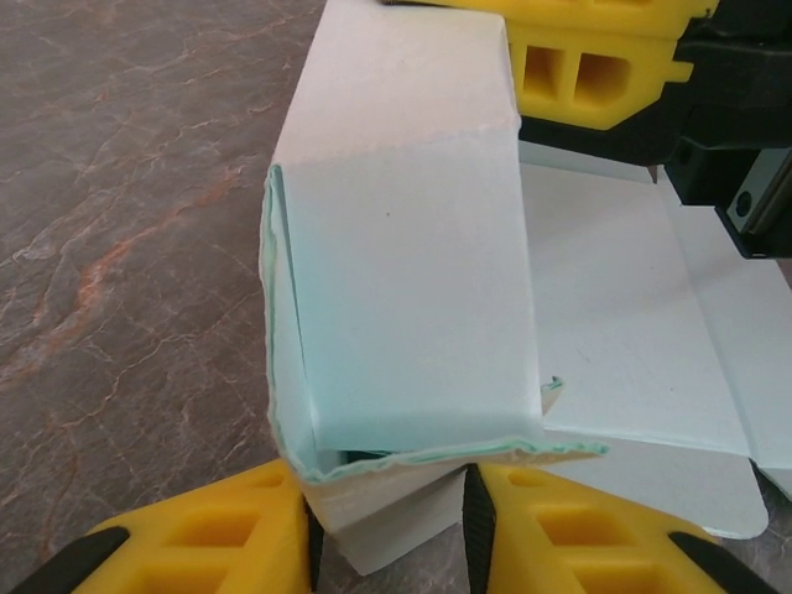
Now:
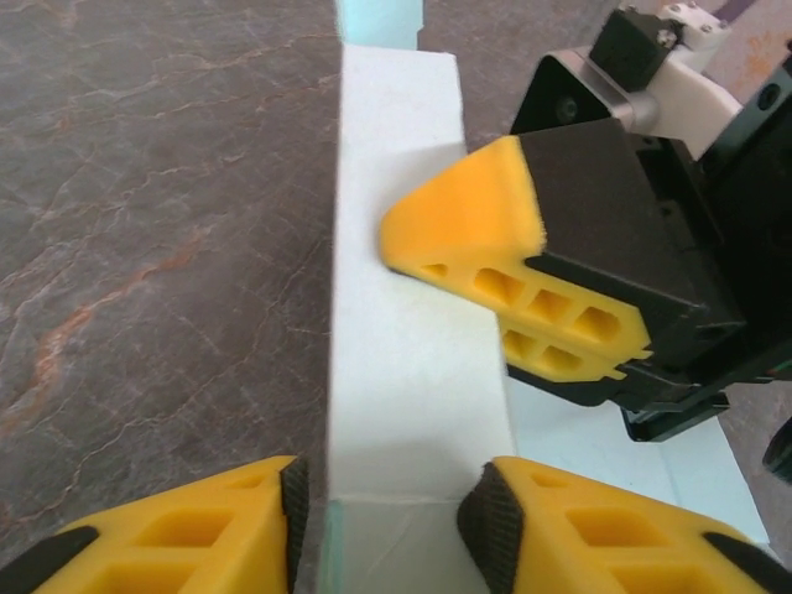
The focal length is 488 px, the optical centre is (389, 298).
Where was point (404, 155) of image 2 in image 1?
out of view
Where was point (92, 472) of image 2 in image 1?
[129, 383]
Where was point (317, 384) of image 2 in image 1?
hidden
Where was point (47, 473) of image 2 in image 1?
[88, 384]
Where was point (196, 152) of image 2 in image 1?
[225, 107]
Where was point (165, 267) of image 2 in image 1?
[198, 204]
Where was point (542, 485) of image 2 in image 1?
on the gripper
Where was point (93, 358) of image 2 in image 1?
[131, 284]
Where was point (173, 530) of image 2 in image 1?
on the gripper
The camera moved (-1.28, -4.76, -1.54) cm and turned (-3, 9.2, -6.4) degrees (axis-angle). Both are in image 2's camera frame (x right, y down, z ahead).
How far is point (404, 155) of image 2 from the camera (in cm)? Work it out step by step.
In image 1: out of view, so can't triangulate
Depth: about 13.7 cm
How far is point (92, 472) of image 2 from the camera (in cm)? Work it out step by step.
In image 1: (129, 383)
Lens distortion: small
Corrected for the turn = (129, 383) rotated by (3, -9.2, 6.4) degrees = (13, 328)
Parallax in y = 328 - 472 = -144 px
Pixels from centre = 328 - 298 = 30 px
Depth = (focal length * move down - pixels from centre * move ahead) / parallax = (488 * (-4.76) - 30 * (-1.54)) / (-144) = (-2322.88 - (-46.2)) / (-144) = -2276.68 / (-144) = 15.8 cm
